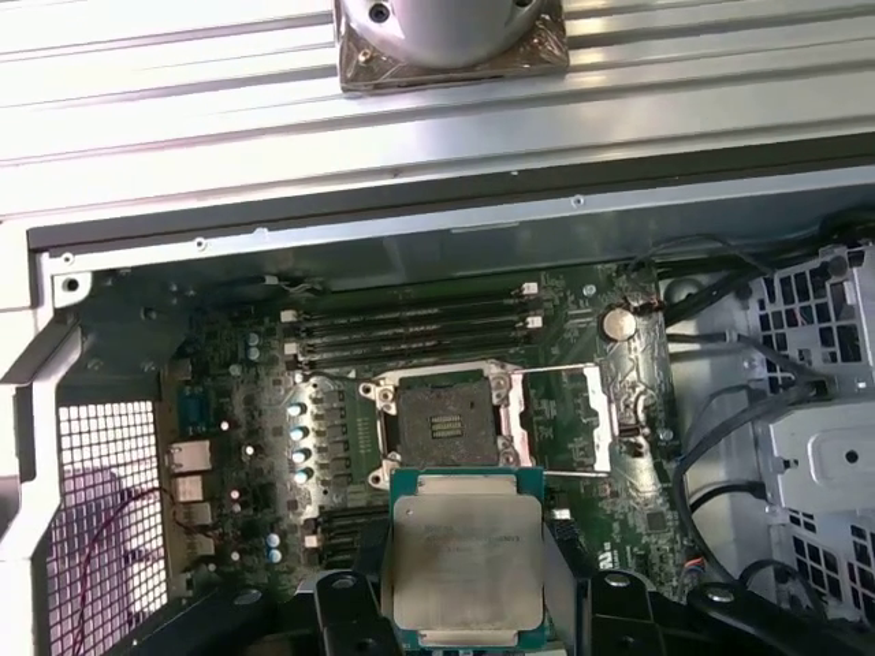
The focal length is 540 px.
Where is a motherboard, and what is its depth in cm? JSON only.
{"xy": [317, 390], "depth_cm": 34.0}
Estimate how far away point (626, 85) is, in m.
0.38
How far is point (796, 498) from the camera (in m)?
0.25
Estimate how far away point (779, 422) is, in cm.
25.3
